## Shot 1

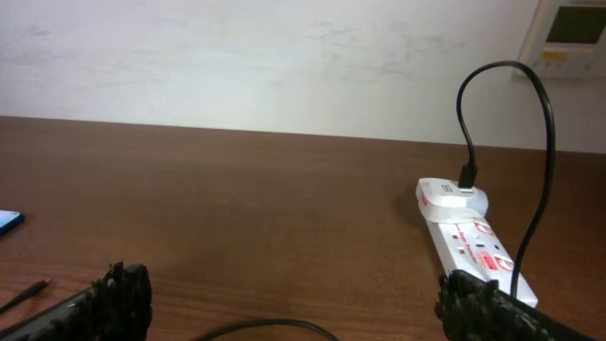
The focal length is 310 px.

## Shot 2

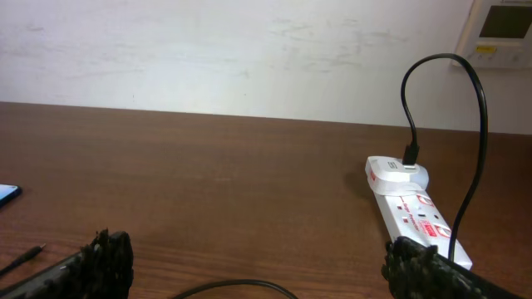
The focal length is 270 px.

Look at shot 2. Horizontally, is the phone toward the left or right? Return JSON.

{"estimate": "left"}

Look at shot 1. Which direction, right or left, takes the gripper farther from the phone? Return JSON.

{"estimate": "right"}

